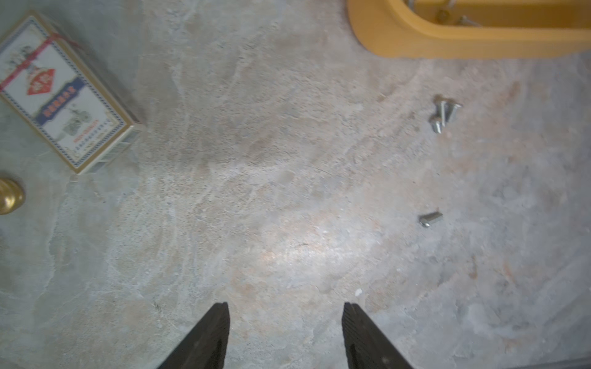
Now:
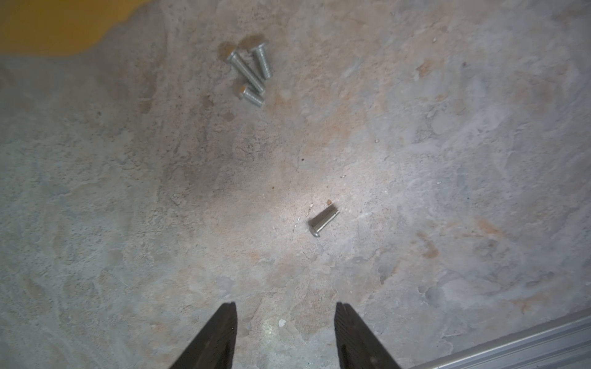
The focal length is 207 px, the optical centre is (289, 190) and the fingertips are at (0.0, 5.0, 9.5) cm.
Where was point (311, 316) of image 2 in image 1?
[381, 295]
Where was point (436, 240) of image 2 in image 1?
[479, 266]
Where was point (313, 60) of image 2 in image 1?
[469, 126]
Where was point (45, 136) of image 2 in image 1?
[314, 79]
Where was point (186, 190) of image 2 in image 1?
[367, 157]
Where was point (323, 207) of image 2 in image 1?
[433, 209]
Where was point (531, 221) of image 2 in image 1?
[528, 276]
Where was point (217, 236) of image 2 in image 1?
[363, 197]
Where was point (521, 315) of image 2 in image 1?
[503, 353]
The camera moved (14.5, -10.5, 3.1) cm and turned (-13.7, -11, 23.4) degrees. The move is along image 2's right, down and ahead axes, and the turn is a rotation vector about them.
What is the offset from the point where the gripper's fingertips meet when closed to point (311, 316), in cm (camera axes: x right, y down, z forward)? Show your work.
Same point in image 1: (381, 295)
Lens distortion: small
Without the rotation = (381, 295) rotated by (13.7, 11, -23.4) degrees = (452, 195)
Parallax in x = 452 − 311 = 141 px
Pixels from centre = 452 − 289 = 163 px
Depth = (focal length × move right − pixels from centre × move ahead) / parallax = (207 × 14.5 − 163 × 3.1) / 141 = (3001.5 − 505.3) / 141 = 2496.2 / 141 = 17.7 cm
Right of the camera ≈ 1.9 cm
Down from the camera ≈ 10.1 cm
Offset = (right, down, depth) − fingertips = (1.9, 10.1, 17.7) − (0.0, 5.0, 9.5) = (1.9, 5.1, 8.2) cm
Between the fingers? no
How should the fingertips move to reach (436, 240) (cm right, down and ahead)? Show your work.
Same point in image 1: (479, 266)
Lens distortion: small
Without the rotation = (479, 266) rotated by (13.7, 11, -23.4) degrees = (573, 119)
Parallax in x = 573 − 436 = 137 px
Pixels from centre = 573 − 289 = 284 px
Depth = (focal length × move right − pixels from centre × move ahead) / parallax = (207 × 14.5 − 284 × 3.1) / 137 = (3001.5 − 880.4) / 137 = 2121.1 / 137 = 15.5 cm
Right of the camera ≈ 11.0 cm
Down from the camera ≈ 3.5 cm
Offset = (right, down, depth) − fingertips = (11.0, 3.5, 15.5) − (0.0, 5.0, 9.5) = (11.0, -1.5, 6.0) cm
Between the fingers? no
